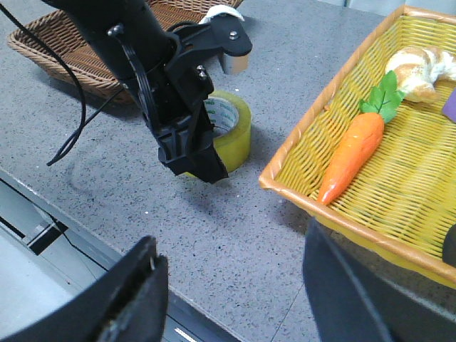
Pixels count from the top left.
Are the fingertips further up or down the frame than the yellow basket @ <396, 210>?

down

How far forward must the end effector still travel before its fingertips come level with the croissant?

14.1 in

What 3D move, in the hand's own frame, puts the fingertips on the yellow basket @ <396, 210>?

6.7 in to the right, 4.0 in down and 8.9 in forward

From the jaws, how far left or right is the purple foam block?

10.7 in to the right

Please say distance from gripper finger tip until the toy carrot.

12.3 in

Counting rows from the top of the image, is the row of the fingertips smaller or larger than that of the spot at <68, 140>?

larger

